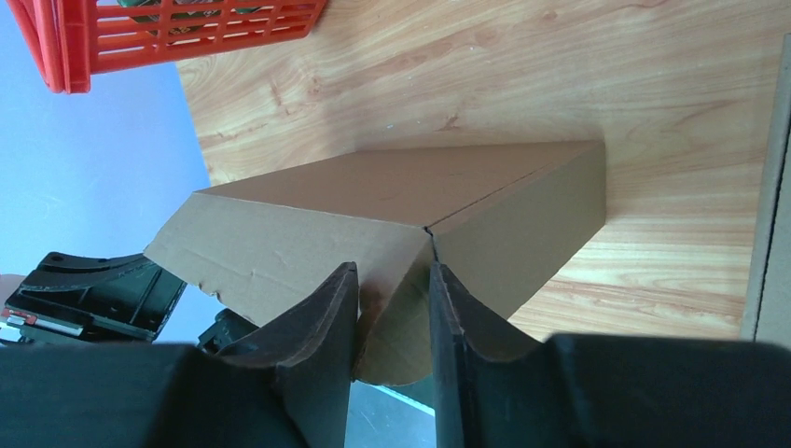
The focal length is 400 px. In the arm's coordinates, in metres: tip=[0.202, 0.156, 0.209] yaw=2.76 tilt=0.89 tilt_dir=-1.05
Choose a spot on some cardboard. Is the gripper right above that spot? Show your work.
Cardboard: at (490, 207)
Going straight down, the gripper lands at: (375, 270)
Offset right in the image: about 0.017 m
Offset up in the image: about 0.015 m
Image right, in the arm's axes = (cos(yaw), sin(yaw)) = (cos(2.76), sin(2.76)) = (-0.928, 0.372)
Image up, in the arm's axes = (-sin(yaw), cos(yaw)) = (-0.372, -0.928)
Move = offset right * image right + offset up * image up = 0.017 * (-0.928, 0.372) + 0.015 * (-0.372, -0.928) = (-0.021, -0.008) m
Target = tip + move = (0.202, 0.156) + (-0.021, -0.008) = (0.181, 0.148) m
Distance to move = sqrt((-0.021)^2 + (-0.008)^2) = 0.022 m
Lined up (within 0.02 m)? 0.022 >= 0.02, so no
